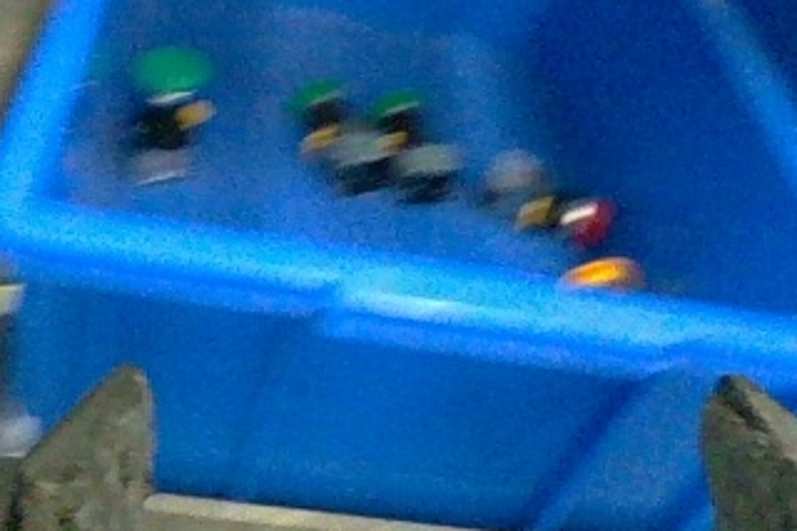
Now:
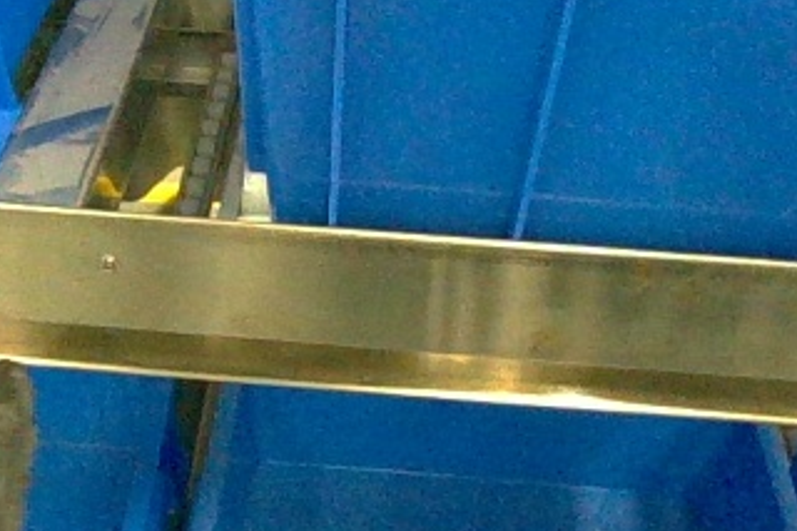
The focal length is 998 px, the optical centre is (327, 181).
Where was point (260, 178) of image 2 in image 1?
[21, 433]
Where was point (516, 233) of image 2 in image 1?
[238, 495]
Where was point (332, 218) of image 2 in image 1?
hidden
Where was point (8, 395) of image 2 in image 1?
on the gripper
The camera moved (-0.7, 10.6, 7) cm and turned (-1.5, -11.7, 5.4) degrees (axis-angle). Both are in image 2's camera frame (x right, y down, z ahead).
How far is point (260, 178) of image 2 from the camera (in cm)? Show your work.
Match in image 1: (21, 433)
Lens distortion: small
With the camera's turn undone = (21, 433) rotated by (1.5, 11.7, -5.4) degrees = (257, 414)
Shift in y = 414 − 178 = 236 px
Pixels from centre = 414 − 181 = 233 px
Depth = (focal length × move down − pixels from centre × move ahead) ÷ shift = (998 × 10.6 − 233 × 7) ÷ 236 = (10578.8 − 1631) ÷ 236 = 8947.8 ÷ 236 = 37.9 cm
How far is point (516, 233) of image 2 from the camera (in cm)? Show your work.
Match in image 1: (238, 495)
Lens distortion: small
With the camera's turn undone = (238, 495) rotated by (1.5, 11.7, -5.4) degrees = (471, 465)
Shift in y = 465 − 233 = 232 px
Pixels from centre = 465 − 181 = 284 px
Depth = (focal length × move down − pixels from centre × move ahead) ÷ shift = (998 × 10.6 − 284 × 7) ÷ 232 = (10578.8 − 1988) ÷ 232 = 8590.8 ÷ 232 = 37.0 cm
